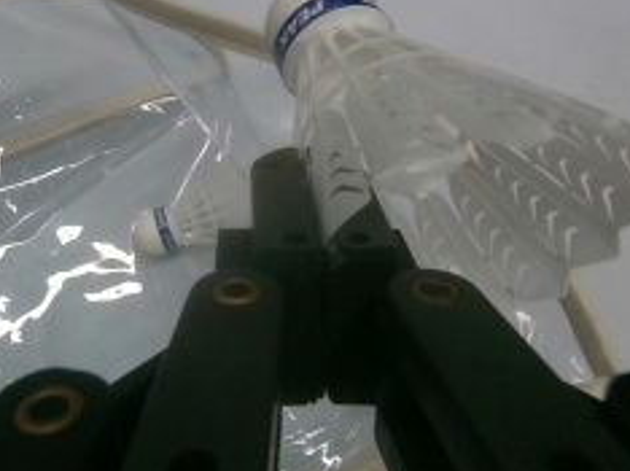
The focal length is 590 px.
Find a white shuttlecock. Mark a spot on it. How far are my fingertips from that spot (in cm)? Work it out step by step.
Where the fingertips would meet: pixel (295, 200), depth ~ 11.4 cm
White shuttlecock: pixel (211, 208), depth ~ 35.4 cm
Ahead = object depth - fingertip depth = 35.4 - 11.4 = 24.0 cm
Right of the fingertips ~ -3.0 cm
Down from the fingertips ~ 2.1 cm
Total distance = sqrt(ahead**2 + right**2 + down**2) = sqrt(24.0**2 + (-3.0)**2 + 2.1**2) = 24.3 cm
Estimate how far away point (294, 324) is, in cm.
8.0
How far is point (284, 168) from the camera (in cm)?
11.0
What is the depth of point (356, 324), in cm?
7.9
